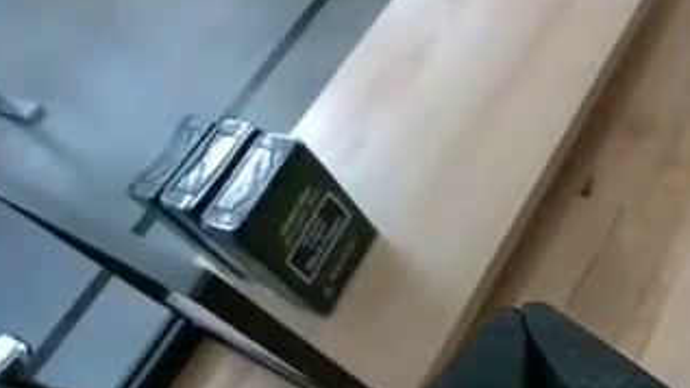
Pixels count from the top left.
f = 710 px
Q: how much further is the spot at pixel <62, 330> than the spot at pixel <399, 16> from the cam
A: 1537 mm
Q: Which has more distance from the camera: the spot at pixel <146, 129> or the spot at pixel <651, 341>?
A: The spot at pixel <146, 129>
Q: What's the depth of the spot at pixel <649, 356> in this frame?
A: 321 mm
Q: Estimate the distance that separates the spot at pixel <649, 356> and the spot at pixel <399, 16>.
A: 306 mm
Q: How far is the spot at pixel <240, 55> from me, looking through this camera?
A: 2518 mm
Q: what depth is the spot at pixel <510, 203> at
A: 364 mm
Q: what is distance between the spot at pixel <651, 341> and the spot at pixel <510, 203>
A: 99 mm
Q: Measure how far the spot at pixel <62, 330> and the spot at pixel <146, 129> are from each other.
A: 756 mm
